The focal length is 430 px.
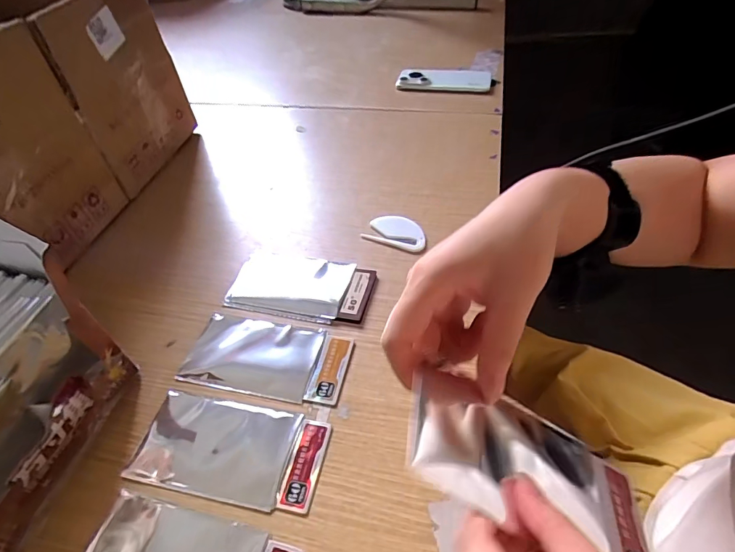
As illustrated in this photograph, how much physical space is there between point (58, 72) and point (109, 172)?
114mm

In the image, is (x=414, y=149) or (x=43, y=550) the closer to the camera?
(x=43, y=550)

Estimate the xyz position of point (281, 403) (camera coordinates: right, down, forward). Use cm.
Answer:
(-7.1, 10.5, 35.4)

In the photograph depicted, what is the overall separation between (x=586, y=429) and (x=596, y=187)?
325 mm

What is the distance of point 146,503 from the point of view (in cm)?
30.7

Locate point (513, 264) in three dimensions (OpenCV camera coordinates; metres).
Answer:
(0.077, -0.006, 0.227)

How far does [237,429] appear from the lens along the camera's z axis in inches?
13.66

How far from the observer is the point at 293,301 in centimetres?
44.2

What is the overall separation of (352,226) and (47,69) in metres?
0.347

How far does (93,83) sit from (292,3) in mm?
826

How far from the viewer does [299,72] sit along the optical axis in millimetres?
822

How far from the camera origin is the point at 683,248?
1.152 feet

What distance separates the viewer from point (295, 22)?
3.492ft

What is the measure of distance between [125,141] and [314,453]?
0.461 m

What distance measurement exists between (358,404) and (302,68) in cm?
70.1

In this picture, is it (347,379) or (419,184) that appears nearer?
(347,379)

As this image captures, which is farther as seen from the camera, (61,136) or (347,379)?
(61,136)

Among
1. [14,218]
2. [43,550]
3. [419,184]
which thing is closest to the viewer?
[43,550]

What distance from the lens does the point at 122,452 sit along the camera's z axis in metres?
0.338

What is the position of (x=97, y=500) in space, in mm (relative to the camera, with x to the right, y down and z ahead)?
(-197, 164, 313)

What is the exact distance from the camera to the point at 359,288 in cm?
42.9

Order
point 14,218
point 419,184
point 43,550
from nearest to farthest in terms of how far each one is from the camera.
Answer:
point 43,550, point 14,218, point 419,184

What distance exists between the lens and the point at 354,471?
0.315 m
